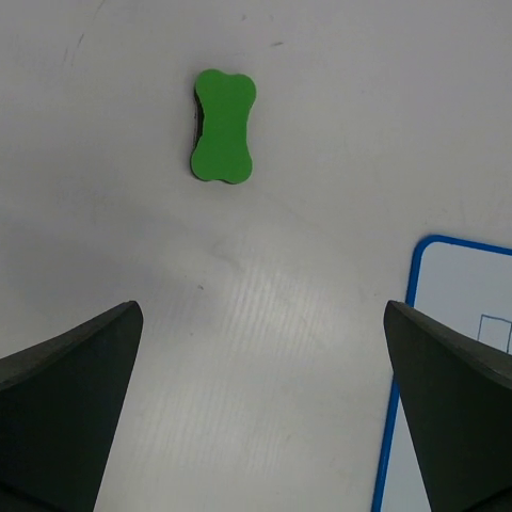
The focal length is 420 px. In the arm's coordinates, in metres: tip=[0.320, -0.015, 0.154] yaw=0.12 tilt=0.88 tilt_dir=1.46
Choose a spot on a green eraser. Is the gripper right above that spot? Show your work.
Green eraser: at (226, 96)
Going straight down, the gripper lands at: (208, 279)
Error right in the picture ~ 0.012 m
Error up in the picture ~ 0.121 m
Picture right, in the arm's axes = (cos(yaw), sin(yaw)) = (cos(0.12), sin(0.12)) = (0.993, 0.120)
Picture up, in the arm's axes = (-sin(yaw), cos(yaw)) = (-0.120, 0.993)
Move = error right * picture right + error up * picture up = 0.012 * (0.993, 0.120) + 0.121 * (-0.120, 0.993) = (-0.003, 0.122) m
Goal = tip + move = (0.320, -0.015) + (-0.003, 0.122) = (0.317, 0.107) m
Length of the move = sqrt((-0.003)**2 + 0.122**2) = 0.122 m
Lined up (within 0.02 m)? 0.122 >= 0.02, so no
